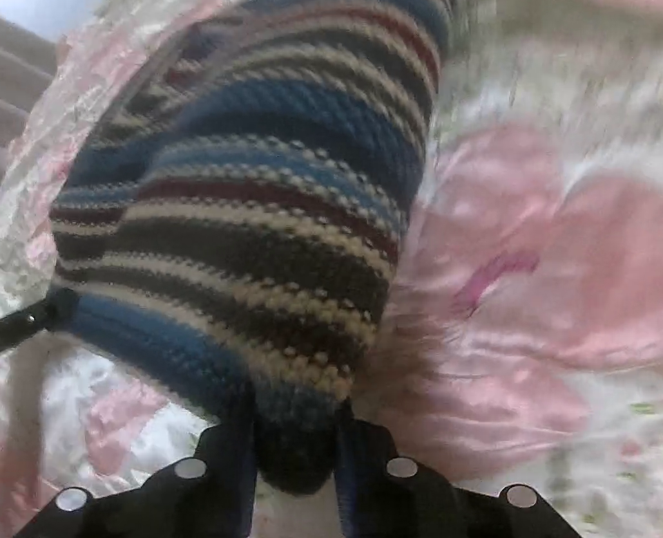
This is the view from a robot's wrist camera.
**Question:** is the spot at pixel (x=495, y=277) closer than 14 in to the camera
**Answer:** yes

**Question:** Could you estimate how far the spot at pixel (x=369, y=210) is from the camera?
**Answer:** 125 mm

